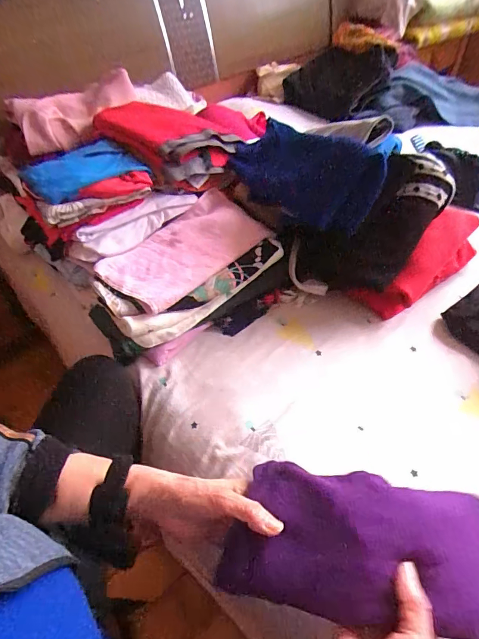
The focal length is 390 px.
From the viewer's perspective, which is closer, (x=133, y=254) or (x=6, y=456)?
(x=6, y=456)

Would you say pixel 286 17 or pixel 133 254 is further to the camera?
pixel 286 17

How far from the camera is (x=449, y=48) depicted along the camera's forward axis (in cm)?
172.5

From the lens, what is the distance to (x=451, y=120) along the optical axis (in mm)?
1243

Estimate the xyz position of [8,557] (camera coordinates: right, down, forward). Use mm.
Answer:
(-159, 163, 268)

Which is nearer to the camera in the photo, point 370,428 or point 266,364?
point 370,428

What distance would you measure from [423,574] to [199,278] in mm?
484

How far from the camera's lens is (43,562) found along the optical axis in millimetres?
285

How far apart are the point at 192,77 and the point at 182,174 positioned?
3.556 ft

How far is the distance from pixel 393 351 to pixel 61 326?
679mm

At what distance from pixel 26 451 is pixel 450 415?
56.1cm

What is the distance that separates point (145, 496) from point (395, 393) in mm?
410

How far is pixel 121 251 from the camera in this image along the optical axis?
704 mm

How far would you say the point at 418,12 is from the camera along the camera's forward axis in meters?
1.459

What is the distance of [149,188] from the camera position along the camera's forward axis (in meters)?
0.708

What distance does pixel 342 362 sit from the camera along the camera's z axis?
2.135ft

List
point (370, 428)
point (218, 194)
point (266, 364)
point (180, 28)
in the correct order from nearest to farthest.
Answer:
1. point (370, 428)
2. point (266, 364)
3. point (218, 194)
4. point (180, 28)

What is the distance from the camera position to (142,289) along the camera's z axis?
63.4 centimetres

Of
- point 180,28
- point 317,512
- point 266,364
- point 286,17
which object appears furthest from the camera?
point 286,17

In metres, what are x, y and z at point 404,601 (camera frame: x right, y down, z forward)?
(0.134, 0.230, 0.317)

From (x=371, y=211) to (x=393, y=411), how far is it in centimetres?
34.7

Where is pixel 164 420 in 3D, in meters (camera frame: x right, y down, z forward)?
(-0.114, 0.154, 0.595)

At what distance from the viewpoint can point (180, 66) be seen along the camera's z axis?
1.492 meters
